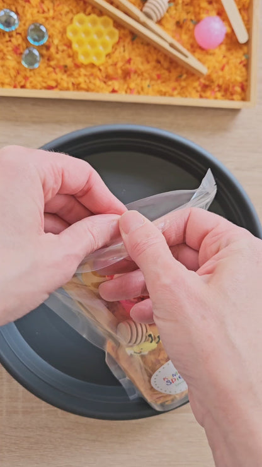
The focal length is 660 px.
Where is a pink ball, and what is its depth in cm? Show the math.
Location: (210, 32)
Endpoints: (201, 47), (219, 17)
Size in pixels = sqrt((219 - 201)^2 + (47 - 17)^2) = 35 px
Actual size ≈ 2.9 cm
Depth = focal length * actual size / size in pixels = 660 * 2.9 / 35 = 54.7 cm
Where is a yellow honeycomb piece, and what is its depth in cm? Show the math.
Location: (92, 37)
Endpoints: (82, 13), (101, 64)
Size in pixels = sqrt((101 - 82)^2 + (64 - 13)^2) = 54 px
Actual size ≈ 4.6 cm
Depth = focal length * actual size / size in pixels = 660 * 4.6 / 54 = 56.2 cm
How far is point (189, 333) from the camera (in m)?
0.405
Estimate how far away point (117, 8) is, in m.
0.557
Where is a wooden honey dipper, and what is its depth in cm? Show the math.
Location: (131, 332)
Endpoints: (116, 331), (147, 334)
Size in pixels = sqrt((147 - 116)^2 + (334 - 331)^2) = 31 px
Actual size ≈ 2.4 cm
Depth = focal length * actual size / size in pixels = 660 * 2.4 / 31 = 51.1 cm
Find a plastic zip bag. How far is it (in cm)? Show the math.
Location: (115, 319)
Endpoints: (128, 395), (140, 200)
Size in pixels = sqrt((140 - 128)^2 + (395 - 200)^2) = 195 px
Actual size ≈ 15.4 cm
Depth = focal length * actual size / size in pixels = 660 * 15.4 / 195 = 52.1 cm
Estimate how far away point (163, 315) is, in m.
0.414
